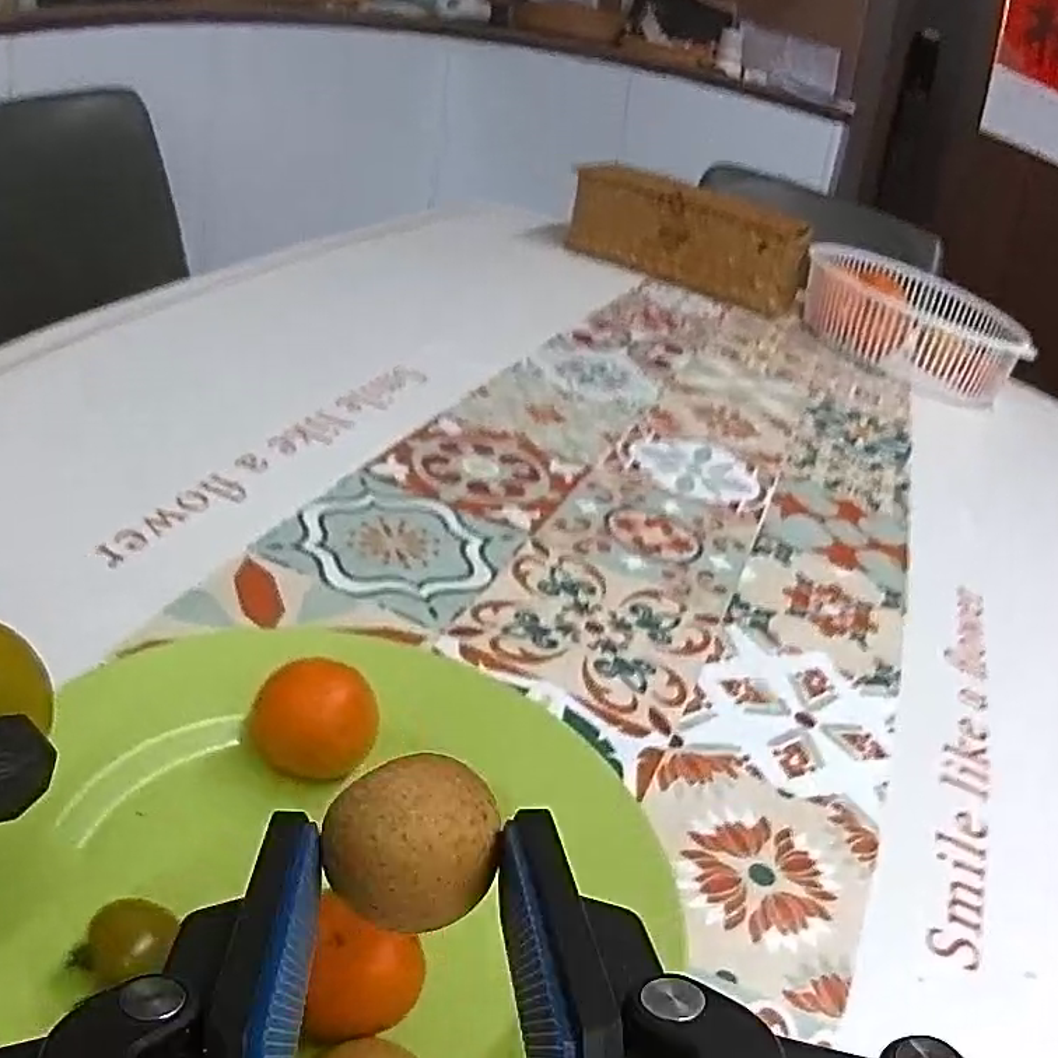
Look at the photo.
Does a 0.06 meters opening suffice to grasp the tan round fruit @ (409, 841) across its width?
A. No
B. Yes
B.
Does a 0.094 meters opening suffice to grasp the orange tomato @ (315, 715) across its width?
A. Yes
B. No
A.
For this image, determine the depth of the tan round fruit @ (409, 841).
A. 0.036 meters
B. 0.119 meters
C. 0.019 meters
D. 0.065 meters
B.
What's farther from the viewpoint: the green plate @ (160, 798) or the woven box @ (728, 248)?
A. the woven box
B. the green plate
A.
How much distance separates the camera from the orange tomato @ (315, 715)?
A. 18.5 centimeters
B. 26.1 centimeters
B.
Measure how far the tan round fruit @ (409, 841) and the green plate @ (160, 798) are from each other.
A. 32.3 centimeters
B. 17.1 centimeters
B.
